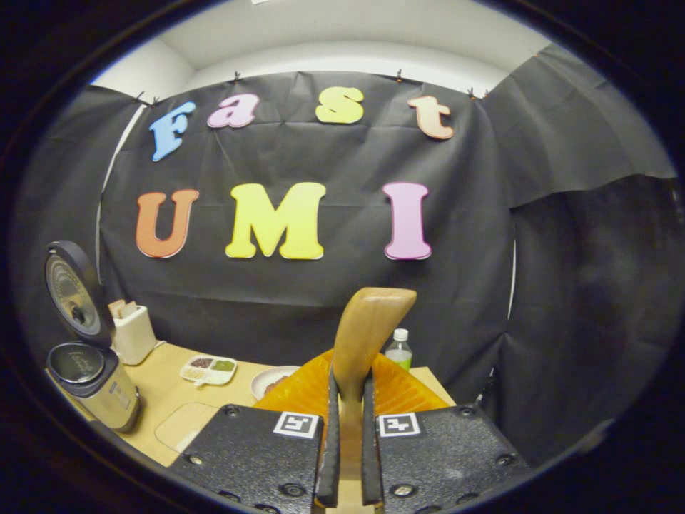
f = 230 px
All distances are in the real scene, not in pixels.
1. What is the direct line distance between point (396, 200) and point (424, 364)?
0.674 metres
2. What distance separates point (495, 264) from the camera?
0.708 metres
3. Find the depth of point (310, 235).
0.746 metres
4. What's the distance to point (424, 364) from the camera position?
0.726 metres
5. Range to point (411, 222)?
0.729 metres
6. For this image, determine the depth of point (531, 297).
0.602 metres
